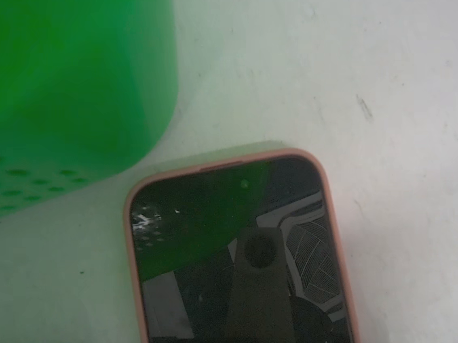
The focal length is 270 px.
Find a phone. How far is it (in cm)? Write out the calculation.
Position in the image: (244, 298)
Edge pixels: (140, 326), (350, 294)
Size in the image = sqrt((350 - 140)**2 + (326 - 294)**2) = 212 px
Actual size ~ 7.6 cm
Depth = focal length * actual size / size in the image = 270 * 7.6 / 212 = 9.7 cm
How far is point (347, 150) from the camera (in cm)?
11.3
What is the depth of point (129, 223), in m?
0.098
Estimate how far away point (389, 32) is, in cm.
12.0
